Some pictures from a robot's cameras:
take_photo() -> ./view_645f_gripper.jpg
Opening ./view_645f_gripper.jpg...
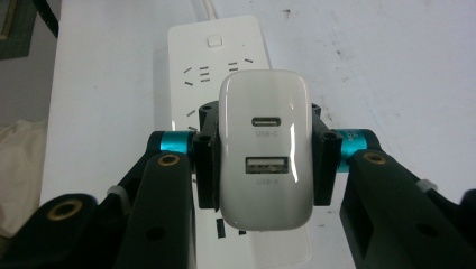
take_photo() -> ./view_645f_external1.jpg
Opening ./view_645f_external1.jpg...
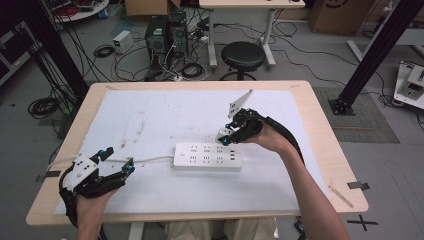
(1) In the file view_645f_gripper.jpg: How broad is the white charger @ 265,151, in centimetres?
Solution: 3.5 centimeters wide.
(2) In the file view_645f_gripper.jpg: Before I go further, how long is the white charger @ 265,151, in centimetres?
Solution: About 6.3 centimeters, I think.
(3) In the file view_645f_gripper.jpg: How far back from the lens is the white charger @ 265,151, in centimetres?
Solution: Around 9.4 centimeters.
